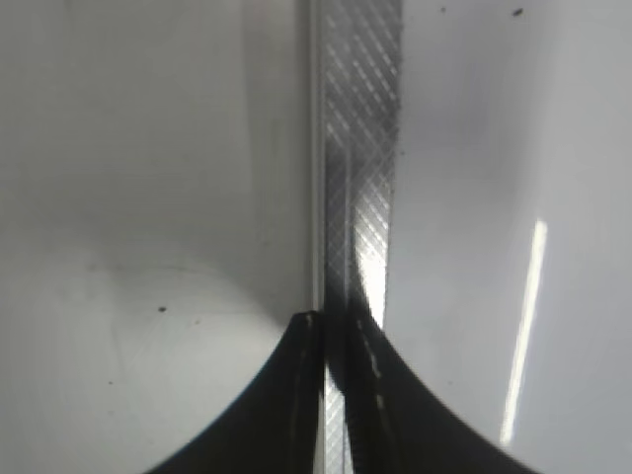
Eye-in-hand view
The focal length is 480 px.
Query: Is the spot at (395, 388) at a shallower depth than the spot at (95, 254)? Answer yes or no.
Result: yes
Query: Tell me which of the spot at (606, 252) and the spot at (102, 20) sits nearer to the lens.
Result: The nearer to the camera, of the spot at (606, 252) and the spot at (102, 20), is the spot at (102, 20).
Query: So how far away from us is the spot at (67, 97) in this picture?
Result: The depth of the spot at (67, 97) is 9.6 centimeters.
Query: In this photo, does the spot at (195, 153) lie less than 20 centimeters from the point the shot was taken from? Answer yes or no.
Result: yes
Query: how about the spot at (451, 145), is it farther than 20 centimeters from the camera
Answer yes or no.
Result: no
